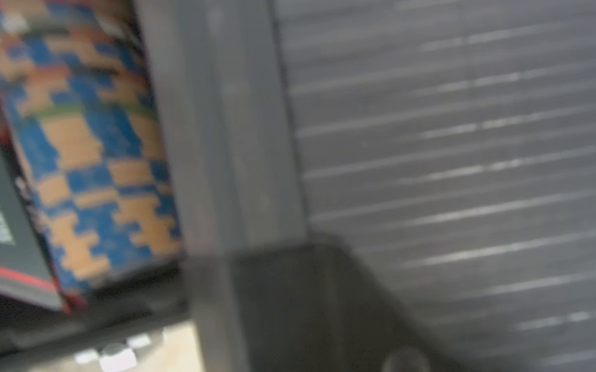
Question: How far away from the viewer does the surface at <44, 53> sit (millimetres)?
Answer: Its depth is about 112 mm.

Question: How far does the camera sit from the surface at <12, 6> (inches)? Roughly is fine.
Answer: It's roughly 4 in from the lens.

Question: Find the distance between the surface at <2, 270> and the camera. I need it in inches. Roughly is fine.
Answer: Roughly 5 in from the viewpoint.

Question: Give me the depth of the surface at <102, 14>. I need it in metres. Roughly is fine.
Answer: The depth is 0.12 m.

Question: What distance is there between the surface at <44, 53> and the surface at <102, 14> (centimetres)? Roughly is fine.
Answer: Estimated: 2 cm.

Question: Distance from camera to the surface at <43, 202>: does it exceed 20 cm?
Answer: No.

